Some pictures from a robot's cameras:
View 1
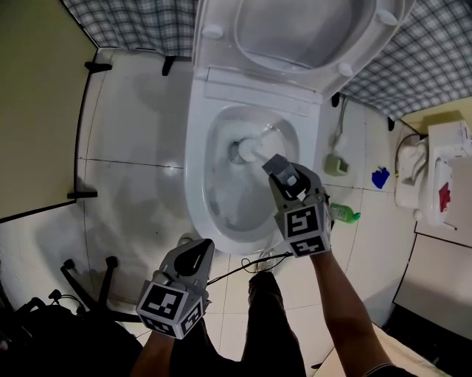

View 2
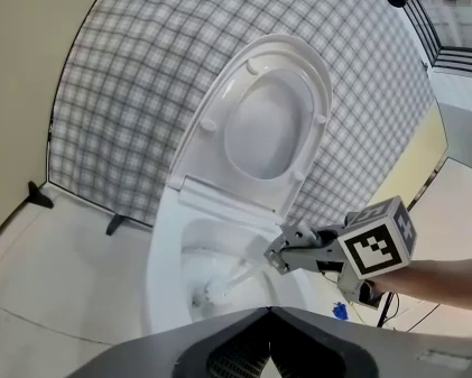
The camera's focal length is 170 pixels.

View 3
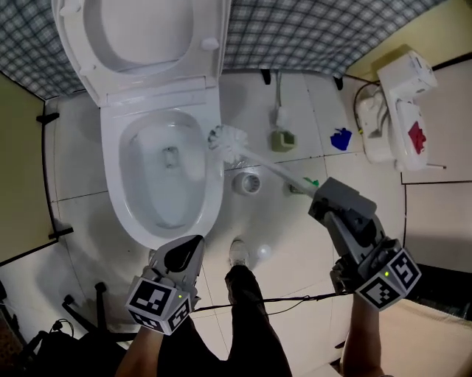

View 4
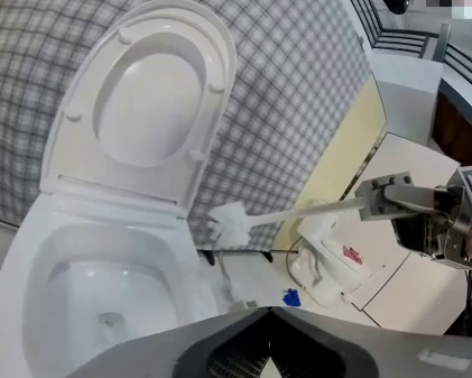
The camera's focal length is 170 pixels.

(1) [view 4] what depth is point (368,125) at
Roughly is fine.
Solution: 49 inches
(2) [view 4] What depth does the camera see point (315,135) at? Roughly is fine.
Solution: 40 inches
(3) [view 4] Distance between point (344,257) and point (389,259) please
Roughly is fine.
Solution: 27 inches
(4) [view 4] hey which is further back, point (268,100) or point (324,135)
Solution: point (324,135)
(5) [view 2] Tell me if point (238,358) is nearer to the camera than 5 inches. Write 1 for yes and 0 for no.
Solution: 1
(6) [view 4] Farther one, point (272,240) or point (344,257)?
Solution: point (272,240)
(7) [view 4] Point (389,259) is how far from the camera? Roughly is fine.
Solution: 42 inches
